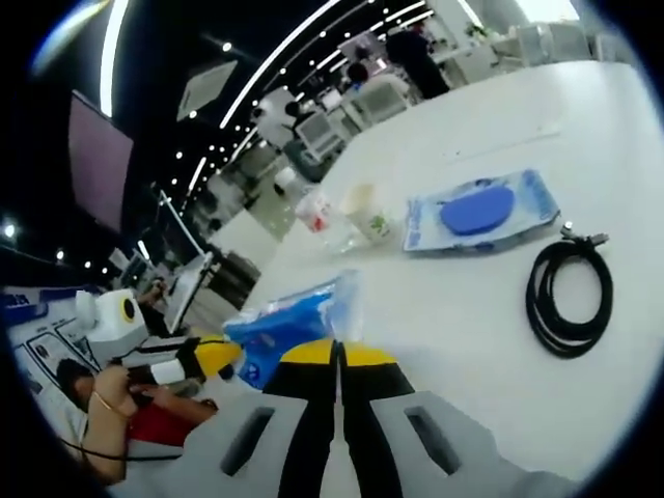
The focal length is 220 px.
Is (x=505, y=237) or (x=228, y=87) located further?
(x=228, y=87)

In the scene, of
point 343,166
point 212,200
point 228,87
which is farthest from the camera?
point 212,200

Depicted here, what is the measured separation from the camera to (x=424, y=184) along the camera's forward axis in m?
0.37

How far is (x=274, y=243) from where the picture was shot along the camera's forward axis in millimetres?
2078

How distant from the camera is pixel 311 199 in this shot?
0.34m

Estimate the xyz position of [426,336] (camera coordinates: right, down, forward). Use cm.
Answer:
(9.2, 9.3, 19.7)

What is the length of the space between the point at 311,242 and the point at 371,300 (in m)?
0.27

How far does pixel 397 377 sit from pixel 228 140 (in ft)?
17.67

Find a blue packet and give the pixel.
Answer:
[477, 213]

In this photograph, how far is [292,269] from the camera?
0.49 m

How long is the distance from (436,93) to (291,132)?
2.22 m

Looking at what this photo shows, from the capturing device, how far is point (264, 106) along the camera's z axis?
308.5cm

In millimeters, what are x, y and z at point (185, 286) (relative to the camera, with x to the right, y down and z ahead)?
(-482, 134, 571)

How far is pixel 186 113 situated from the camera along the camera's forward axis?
2252 mm

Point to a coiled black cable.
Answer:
[570, 300]

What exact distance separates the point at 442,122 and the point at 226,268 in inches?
35.17

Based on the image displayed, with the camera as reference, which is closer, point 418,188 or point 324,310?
point 324,310

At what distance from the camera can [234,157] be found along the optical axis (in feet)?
14.50

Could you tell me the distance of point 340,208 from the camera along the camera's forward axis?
0.34 m
